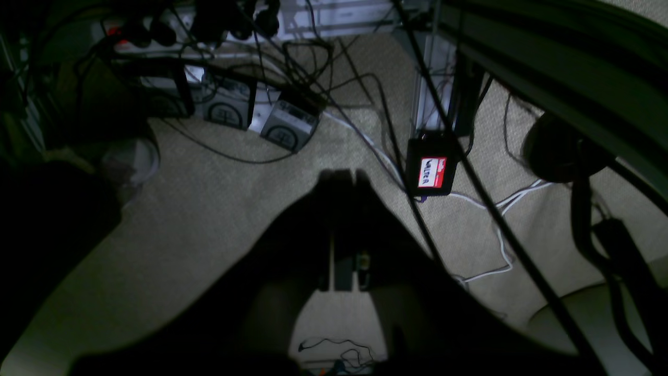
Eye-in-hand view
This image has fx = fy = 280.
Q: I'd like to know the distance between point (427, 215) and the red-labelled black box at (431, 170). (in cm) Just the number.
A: 33.1
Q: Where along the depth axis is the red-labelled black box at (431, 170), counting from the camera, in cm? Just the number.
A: 57.8
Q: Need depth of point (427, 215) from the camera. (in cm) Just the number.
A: 87.6
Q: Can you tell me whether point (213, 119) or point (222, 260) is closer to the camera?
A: point (213, 119)
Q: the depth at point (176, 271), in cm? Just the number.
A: 103.6
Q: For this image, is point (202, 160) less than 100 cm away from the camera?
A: Yes
